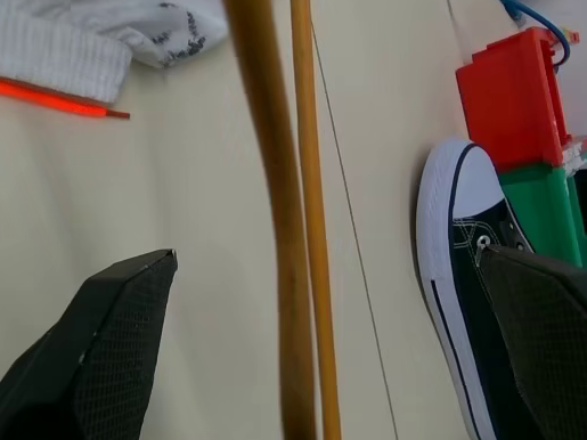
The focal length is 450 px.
what is distance of pixel column 53, row 2 to the camera
(Unit: cm)
Answer:
~16.4 cm.
Can you tell me whether pixel column 215, row 33 or pixel column 358, row 121 is closer to the camera?
Answer:
Pixel column 215, row 33.
I want to know how far pixel column 215, row 33 is from pixel column 430, row 373. (Unit: cm)
Answer:
~28.2 cm.
Pixel column 481, row 164 or pixel column 121, row 82, which one's closer?
Answer:
Pixel column 121, row 82.
From where this photo was taken, how far away is pixel column 201, row 50 (cm)?
Answer:
~20.8 cm.
